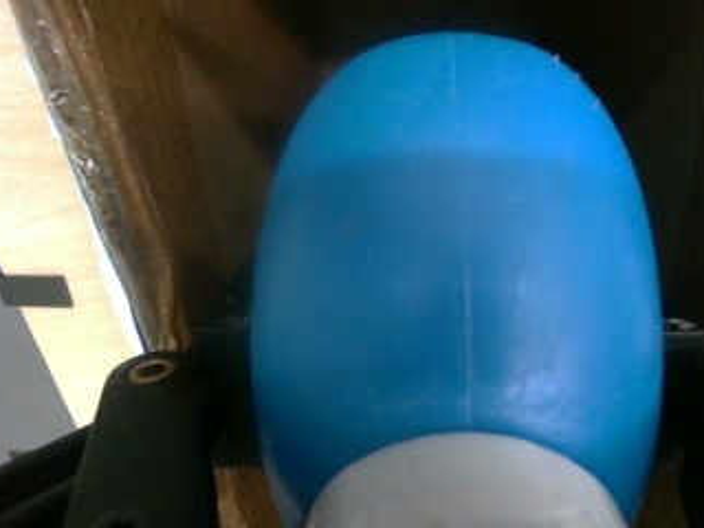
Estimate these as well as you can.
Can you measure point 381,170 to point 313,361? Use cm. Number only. 3
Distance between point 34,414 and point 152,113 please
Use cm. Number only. 145
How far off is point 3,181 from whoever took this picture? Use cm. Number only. 27
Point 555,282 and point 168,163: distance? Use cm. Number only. 6
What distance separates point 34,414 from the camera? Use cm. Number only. 124
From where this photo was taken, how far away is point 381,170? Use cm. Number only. 7
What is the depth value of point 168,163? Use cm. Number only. 8
